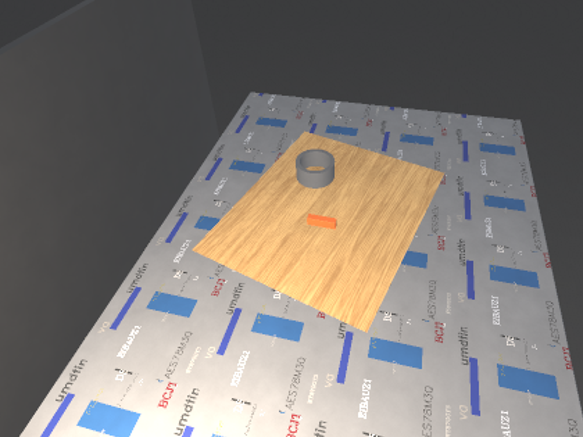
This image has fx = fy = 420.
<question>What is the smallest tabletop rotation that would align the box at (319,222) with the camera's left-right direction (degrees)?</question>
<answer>around 17°</answer>
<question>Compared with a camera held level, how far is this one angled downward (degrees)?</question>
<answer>around 46°</answer>
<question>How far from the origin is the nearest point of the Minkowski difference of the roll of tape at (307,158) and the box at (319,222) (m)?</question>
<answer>around 0.106 m</answer>
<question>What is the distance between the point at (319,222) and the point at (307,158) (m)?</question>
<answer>around 0.210 m</answer>
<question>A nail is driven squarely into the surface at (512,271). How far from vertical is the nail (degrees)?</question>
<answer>around 0°</answer>
